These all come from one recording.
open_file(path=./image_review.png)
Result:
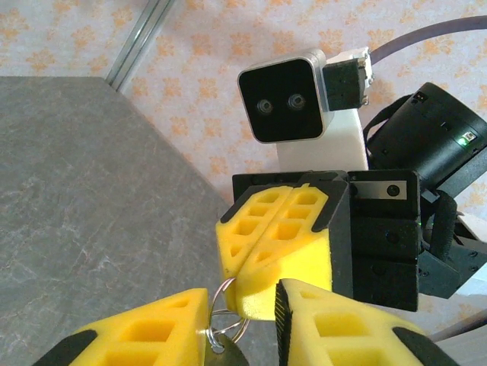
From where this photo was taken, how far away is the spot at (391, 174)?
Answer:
149mm
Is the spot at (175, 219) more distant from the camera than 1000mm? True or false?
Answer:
false
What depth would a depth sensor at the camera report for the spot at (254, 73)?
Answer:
150mm
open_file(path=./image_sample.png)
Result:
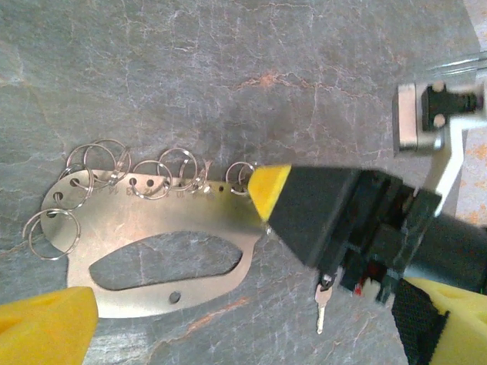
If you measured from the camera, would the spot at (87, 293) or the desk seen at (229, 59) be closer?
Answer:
the spot at (87, 293)
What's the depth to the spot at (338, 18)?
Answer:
285mm
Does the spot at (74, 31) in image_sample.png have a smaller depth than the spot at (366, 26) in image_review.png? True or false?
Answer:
true
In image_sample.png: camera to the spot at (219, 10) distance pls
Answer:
196mm
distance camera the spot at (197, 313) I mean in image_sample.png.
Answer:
201mm
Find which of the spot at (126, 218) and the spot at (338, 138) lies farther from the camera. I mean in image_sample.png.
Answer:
the spot at (338, 138)
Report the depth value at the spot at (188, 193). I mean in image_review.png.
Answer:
656mm
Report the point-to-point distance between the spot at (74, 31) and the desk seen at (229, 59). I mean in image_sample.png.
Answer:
95mm
